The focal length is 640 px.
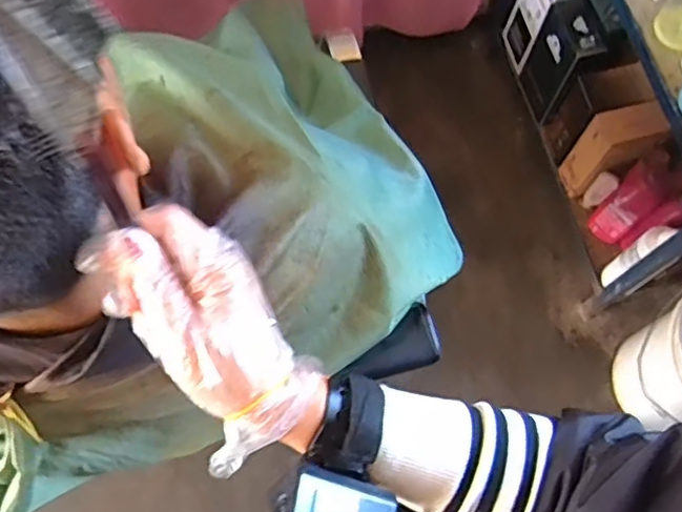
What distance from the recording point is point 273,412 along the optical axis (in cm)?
35.0

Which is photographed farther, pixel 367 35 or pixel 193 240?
pixel 367 35

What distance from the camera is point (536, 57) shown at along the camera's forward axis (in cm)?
146.4

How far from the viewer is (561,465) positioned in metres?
0.366

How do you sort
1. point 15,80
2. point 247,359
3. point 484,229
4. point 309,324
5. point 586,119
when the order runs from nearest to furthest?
point 15,80 → point 247,359 → point 309,324 → point 586,119 → point 484,229

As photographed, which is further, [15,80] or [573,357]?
[573,357]

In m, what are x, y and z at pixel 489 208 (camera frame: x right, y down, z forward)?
(0.382, -0.119, 1.616)

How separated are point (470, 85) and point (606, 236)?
0.543 metres

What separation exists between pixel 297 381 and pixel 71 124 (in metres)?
0.169

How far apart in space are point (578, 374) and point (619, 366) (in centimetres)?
9.4

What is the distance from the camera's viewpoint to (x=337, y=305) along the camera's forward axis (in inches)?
21.28

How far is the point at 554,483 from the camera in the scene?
36.7cm

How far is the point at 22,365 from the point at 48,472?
141mm

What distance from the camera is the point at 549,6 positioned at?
4.579ft

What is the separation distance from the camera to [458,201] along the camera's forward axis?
164.1 cm

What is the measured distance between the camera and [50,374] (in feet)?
1.466

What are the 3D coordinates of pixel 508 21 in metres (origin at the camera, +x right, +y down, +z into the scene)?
(0.424, -0.585, 1.613)

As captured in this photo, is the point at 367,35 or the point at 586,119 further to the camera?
the point at 367,35

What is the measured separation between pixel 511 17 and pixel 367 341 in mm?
1297

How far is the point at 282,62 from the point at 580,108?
2.185ft

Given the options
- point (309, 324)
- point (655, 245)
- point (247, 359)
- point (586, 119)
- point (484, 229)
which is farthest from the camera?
point (484, 229)

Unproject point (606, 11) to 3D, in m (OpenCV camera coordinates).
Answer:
(0.565, -0.516, 1.340)

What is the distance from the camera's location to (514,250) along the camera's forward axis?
158.8 cm
